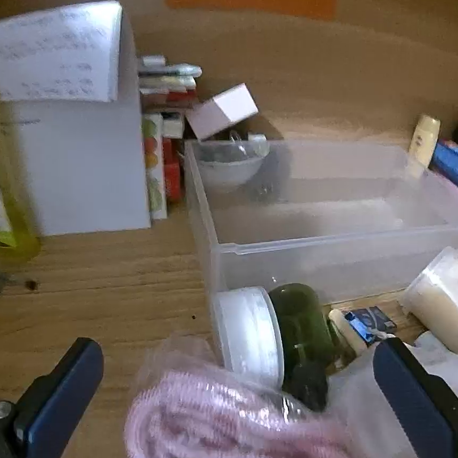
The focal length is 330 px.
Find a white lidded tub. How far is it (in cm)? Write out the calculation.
Location: (251, 335)
Edges: (219, 346), (280, 335)
Size in pixels = √((280 − 219)² + (346 − 335)²) = 62 px
Actual size ≈ 3.1 cm
Distance = focal length × actual size ÷ size in pixels = 330 × 3.1 ÷ 62 = 16.5 cm
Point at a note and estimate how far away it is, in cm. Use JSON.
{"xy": [78, 127], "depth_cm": 24.0}
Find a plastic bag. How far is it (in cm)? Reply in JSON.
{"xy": [238, 457], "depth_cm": 13.0}
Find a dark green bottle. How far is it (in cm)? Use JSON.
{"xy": [300, 323], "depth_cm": 19.2}
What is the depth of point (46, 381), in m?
0.075
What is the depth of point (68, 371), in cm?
8.0
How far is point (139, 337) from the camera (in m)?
0.222
